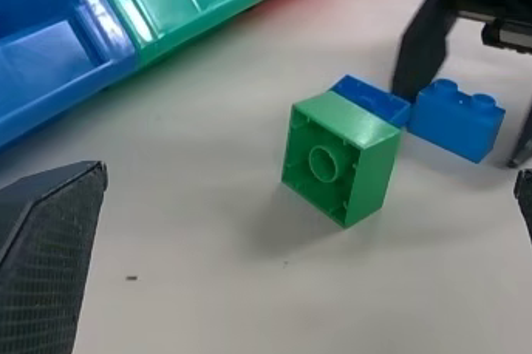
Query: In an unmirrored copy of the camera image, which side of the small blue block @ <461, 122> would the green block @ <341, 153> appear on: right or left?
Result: left
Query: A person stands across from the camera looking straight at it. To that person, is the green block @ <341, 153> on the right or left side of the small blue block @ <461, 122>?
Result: right
